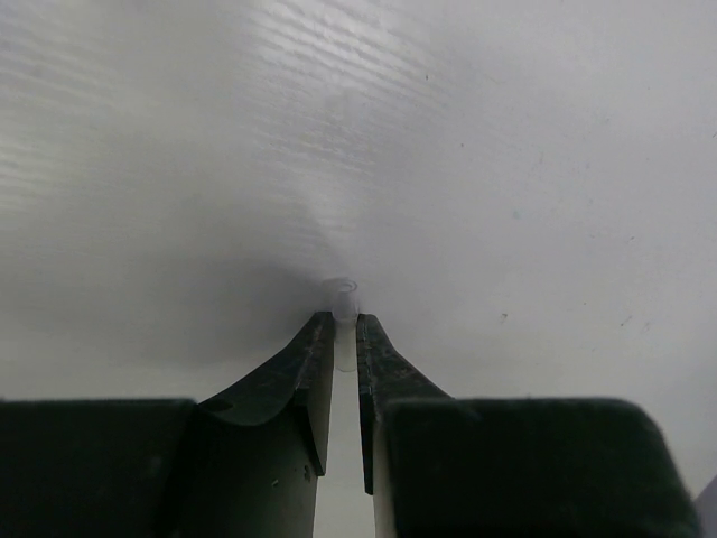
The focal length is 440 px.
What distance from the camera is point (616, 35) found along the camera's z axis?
132 mm

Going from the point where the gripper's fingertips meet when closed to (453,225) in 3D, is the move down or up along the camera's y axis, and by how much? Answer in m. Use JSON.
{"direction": "up", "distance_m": 0.033}

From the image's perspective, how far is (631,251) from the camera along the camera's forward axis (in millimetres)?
181

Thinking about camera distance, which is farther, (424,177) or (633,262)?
(633,262)

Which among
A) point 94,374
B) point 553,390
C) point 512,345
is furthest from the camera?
point 553,390

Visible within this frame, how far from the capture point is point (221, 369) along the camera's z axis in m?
0.143

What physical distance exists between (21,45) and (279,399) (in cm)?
8.9

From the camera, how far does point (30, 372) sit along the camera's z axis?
0.123 metres

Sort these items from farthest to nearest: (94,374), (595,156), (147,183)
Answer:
(595,156), (94,374), (147,183)

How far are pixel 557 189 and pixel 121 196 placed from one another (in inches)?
5.37

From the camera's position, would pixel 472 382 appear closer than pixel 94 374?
No

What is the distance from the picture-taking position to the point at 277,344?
14.6 centimetres

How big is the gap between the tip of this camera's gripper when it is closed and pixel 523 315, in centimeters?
7.7

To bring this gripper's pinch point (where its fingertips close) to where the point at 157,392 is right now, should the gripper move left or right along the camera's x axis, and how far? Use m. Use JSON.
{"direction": "left", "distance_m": 0.060}

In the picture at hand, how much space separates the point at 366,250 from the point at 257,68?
6.0cm

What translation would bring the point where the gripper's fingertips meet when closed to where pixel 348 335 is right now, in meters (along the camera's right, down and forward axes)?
(0.001, 0.005, 0.002)

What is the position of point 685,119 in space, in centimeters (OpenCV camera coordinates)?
(11.7, -5.6, 15.7)

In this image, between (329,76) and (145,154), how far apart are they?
50 mm

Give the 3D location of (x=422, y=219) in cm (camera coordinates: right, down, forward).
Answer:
(2.0, -1.8, 14.1)

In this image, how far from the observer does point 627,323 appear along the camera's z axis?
205 mm

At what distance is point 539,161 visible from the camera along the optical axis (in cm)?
14.5

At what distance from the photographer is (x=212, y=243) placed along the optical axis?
12.2cm

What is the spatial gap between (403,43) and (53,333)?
4.82 inches

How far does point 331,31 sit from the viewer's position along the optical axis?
10.6cm

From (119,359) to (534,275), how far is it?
0.147 m

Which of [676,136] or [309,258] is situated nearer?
[309,258]

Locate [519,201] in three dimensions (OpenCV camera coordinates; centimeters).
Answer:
(5.4, -2.5, 15.0)
